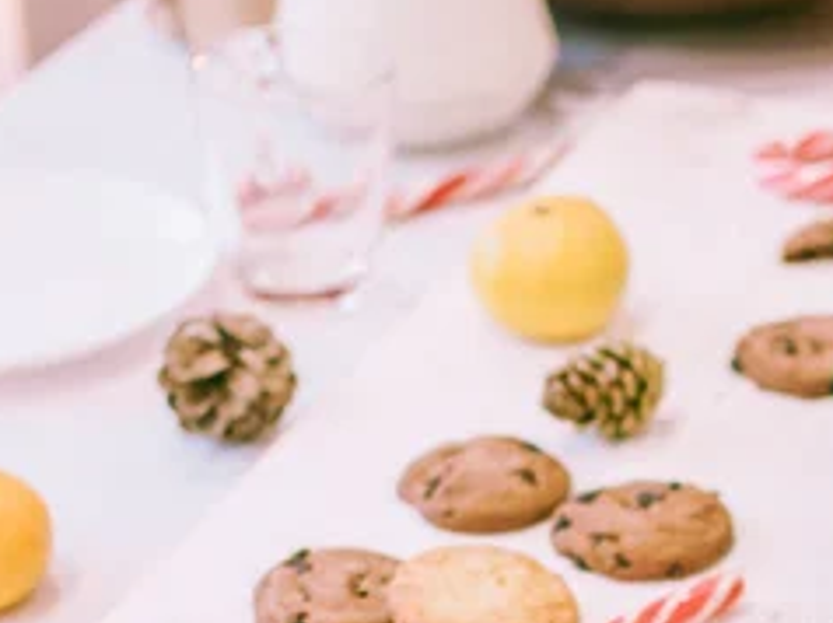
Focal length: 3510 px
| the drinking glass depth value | 1.216 metres |
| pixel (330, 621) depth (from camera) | 0.983 metres |
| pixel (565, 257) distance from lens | 1.128 metres |
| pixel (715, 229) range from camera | 1.220 metres |
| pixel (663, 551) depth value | 1.015 metres |
